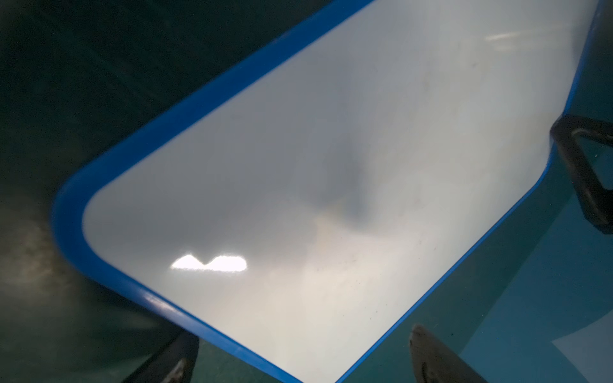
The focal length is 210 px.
If the end effector should aim straight at the blue-rimmed whiteboard seen at (279,216), what in-plane move is needed? Report lengths in centimetres. Answer in a sentence.
Jog 1.0 cm to the left and 4.1 cm up.
Does the TCP fall short of the blue-rimmed whiteboard seen at (279,216) after 4 cm along its heading? Yes or no?
no
